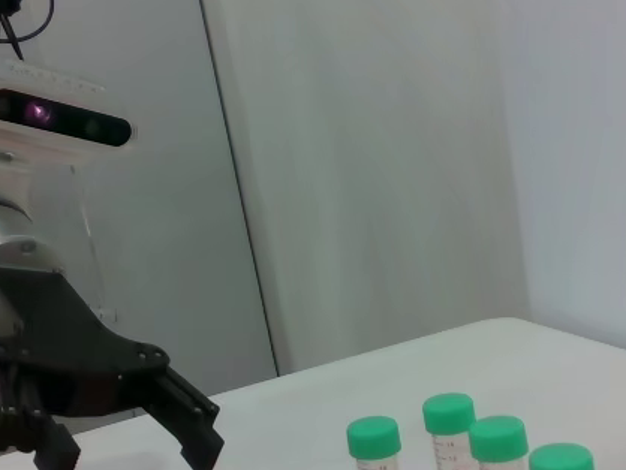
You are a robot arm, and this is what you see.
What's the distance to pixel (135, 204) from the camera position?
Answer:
About 181.7 cm.
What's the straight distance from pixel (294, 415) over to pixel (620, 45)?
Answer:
roughly 38.2 cm
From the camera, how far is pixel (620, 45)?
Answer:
Estimated at 71.6 cm.
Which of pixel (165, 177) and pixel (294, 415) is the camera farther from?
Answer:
I'd go with pixel (165, 177).
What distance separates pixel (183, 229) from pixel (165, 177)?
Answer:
It comes to 11.4 cm.
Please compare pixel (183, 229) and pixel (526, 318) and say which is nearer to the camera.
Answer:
Pixel (526, 318) is the nearer one.
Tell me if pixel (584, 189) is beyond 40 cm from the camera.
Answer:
yes
